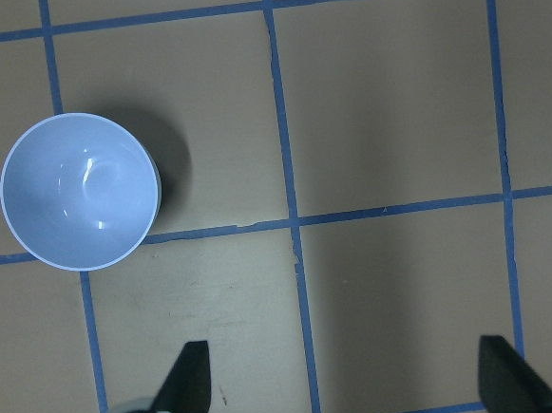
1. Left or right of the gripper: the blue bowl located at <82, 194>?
left
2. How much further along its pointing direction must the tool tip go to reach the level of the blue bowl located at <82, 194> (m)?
0.320
